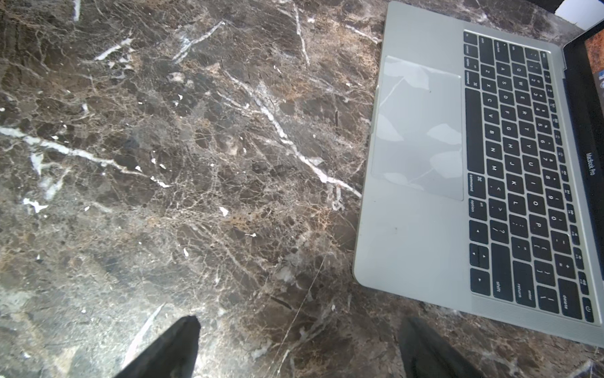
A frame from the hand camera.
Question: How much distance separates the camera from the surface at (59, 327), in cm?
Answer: It's roughly 14.6 cm from the lens.

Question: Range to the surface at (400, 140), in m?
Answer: That's 0.218 m.

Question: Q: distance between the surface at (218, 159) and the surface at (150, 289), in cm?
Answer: Approximately 10.6 cm.

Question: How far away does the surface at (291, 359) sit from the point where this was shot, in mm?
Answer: 156 mm.

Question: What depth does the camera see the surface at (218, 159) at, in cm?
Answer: Its depth is about 19.8 cm.

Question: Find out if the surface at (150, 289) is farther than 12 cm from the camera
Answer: yes

